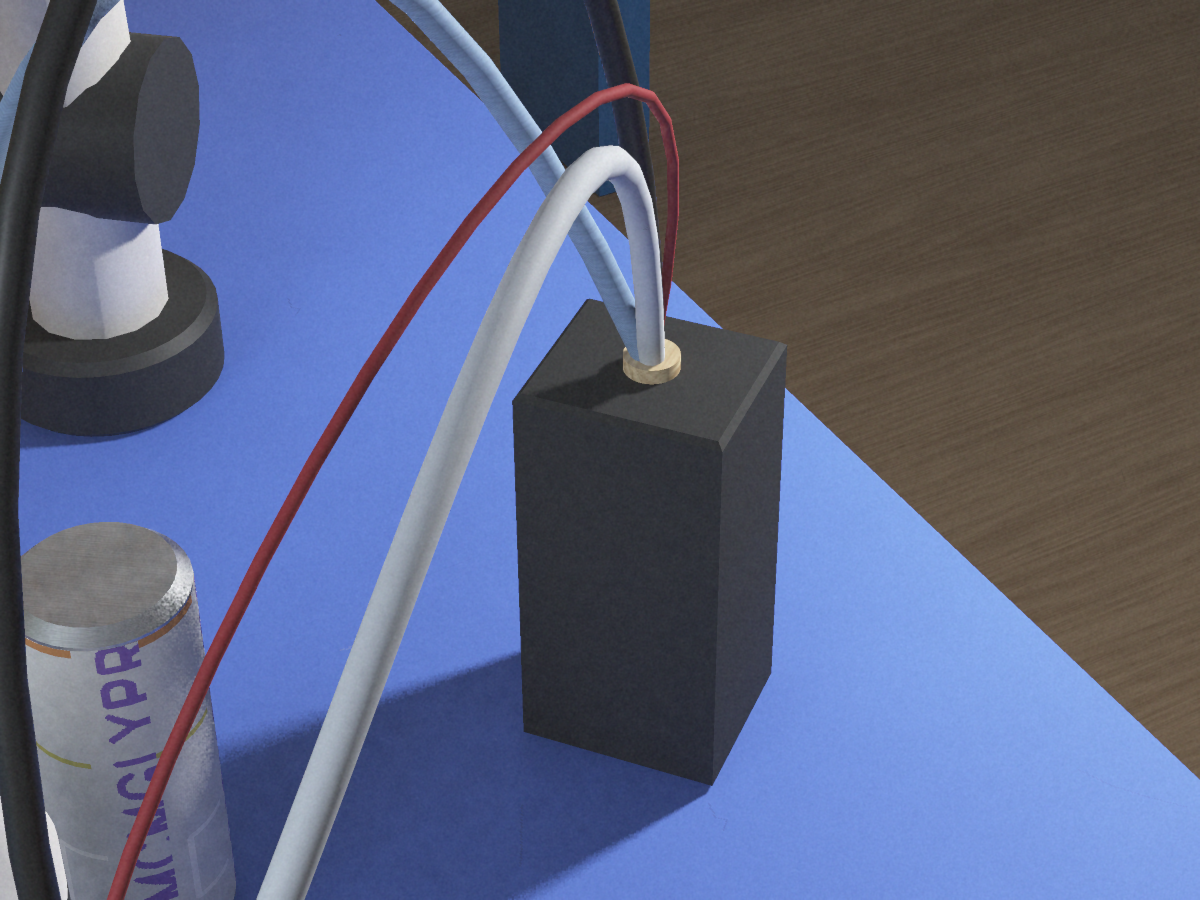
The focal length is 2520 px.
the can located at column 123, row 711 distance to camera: 695 millimeters.
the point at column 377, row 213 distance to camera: 1091 millimeters.
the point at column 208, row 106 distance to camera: 1165 millimeters.
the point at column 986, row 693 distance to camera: 851 millimeters.
